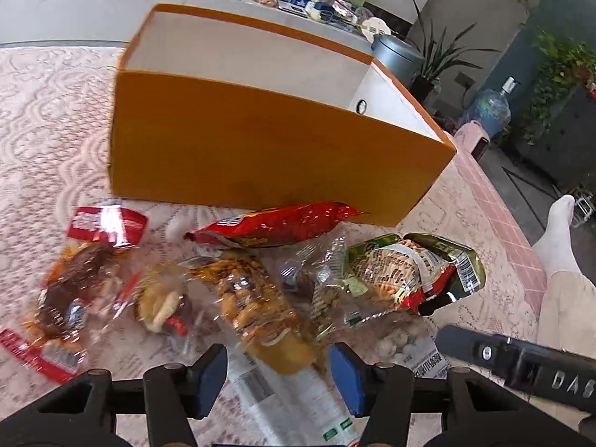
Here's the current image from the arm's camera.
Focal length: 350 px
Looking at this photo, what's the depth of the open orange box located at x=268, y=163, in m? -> 0.261 m
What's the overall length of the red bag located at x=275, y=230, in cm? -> 12.7 cm
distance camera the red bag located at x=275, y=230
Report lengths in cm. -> 22.1 cm
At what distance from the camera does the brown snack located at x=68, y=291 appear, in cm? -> 19.0 cm
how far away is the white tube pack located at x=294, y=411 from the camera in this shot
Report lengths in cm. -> 20.3 cm
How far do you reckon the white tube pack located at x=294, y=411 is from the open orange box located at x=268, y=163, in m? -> 0.181 m
